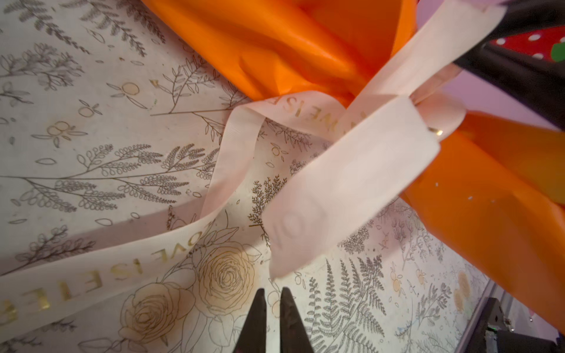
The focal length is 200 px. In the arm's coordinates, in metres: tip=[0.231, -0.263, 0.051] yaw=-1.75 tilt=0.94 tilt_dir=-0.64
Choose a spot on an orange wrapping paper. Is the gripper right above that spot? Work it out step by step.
Orange wrapping paper: at (281, 47)
Spot straight below the gripper: (237, 289)
Offset right in the image ≈ -0.007 m, ignoring height (the point only appears right of the landing spot because of the viewpoint)
Offset up in the image ≈ 0.126 m
Image right, in the arm's axes = (cos(yaw), sin(yaw)) = (cos(-1.75), sin(-1.75)) = (-0.178, -0.984)
Image up, in the arm's axes = (-sin(yaw), cos(yaw)) = (0.984, -0.178)
Move = offset right × image right + offset up × image up = -0.007 × (-0.178, -0.984) + 0.126 × (0.984, -0.178) = (0.125, -0.016) m
New position = tip + move = (0.231, -0.263) + (0.125, -0.016) = (0.356, -0.279) m
Length of the move = √(0.125² + (-0.016)²) = 0.126 m
Lined up (within 0.02 m)? 0.126 ≥ 0.02, so no
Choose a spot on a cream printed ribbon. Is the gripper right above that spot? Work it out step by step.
Cream printed ribbon: at (46, 302)
Spot straight below the gripper: (237, 289)
Offset right in the image ≈ -0.086 m
Offset up in the image ≈ 0.002 m
Image right, in the arm's axes = (cos(yaw), sin(yaw)) = (cos(-1.75), sin(-1.75)) = (-0.178, -0.984)
Image up, in the arm's axes = (-sin(yaw), cos(yaw)) = (0.984, -0.178)
Move = offset right × image right + offset up × image up = -0.086 × (-0.178, -0.984) + 0.002 × (0.984, -0.178) = (0.017, 0.084) m
New position = tip + move = (0.231, -0.263) + (0.017, 0.084) = (0.248, -0.179) m
Length of the move = √(0.017² + 0.084²) = 0.086 m
Lined up (within 0.02 m)? 0.086 ≥ 0.02, so no
